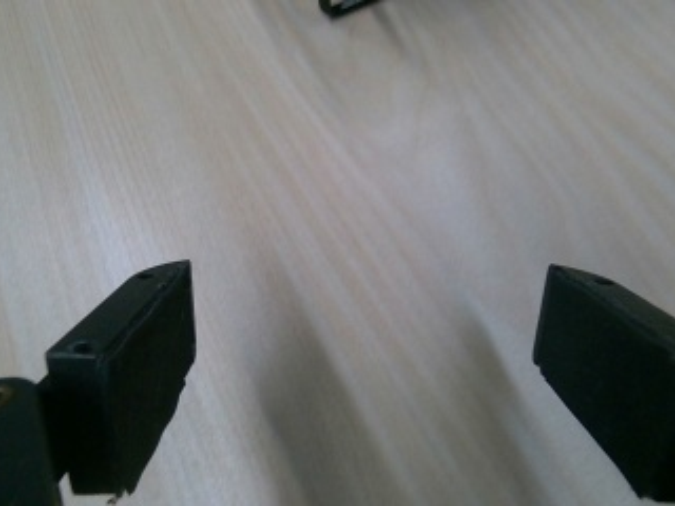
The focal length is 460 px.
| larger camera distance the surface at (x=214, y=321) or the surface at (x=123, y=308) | The surface at (x=214, y=321). |
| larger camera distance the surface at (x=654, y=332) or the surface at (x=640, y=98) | The surface at (x=640, y=98). |
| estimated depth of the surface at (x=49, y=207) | 5.7 inches. |
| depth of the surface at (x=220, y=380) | 5.0 inches. |
